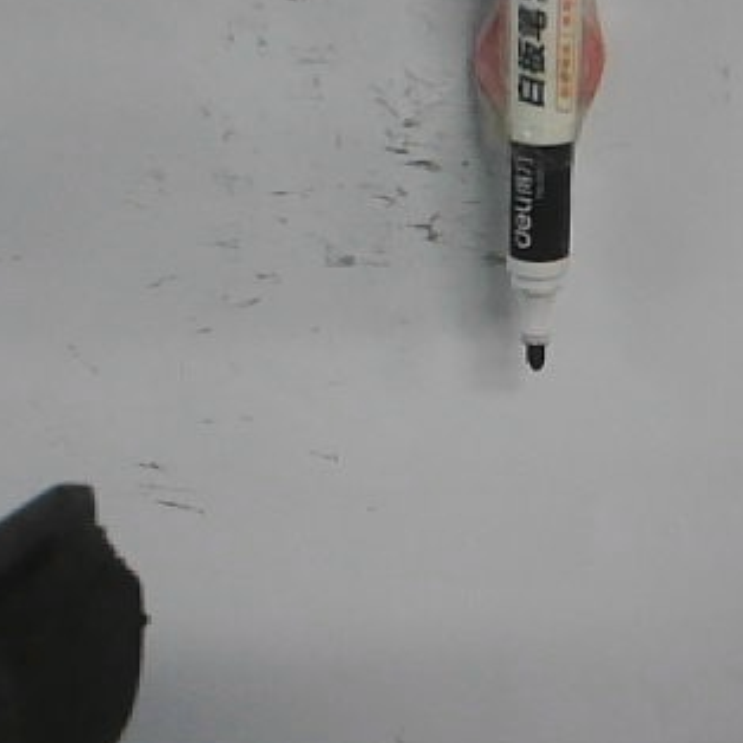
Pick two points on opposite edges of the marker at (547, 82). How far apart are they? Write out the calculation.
Actual span ≈ 2.7 cm
Opposite edges: (481, 82), (597, 82)
Span in the image = 597 - 481 = 116 px
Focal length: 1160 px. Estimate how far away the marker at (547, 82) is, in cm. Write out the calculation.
Distance from the camera = focal length · actual span / span in the image = 1160 · 2.7 / 116 = 27.0 cm
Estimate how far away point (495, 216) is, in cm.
29.1
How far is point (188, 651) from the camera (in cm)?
33.9
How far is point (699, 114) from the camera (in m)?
0.28
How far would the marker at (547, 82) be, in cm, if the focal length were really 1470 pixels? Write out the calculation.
Distance from the camera = focal length · actual span / span in the image = 1470 · 2.7 / 116 = 34.2 cm
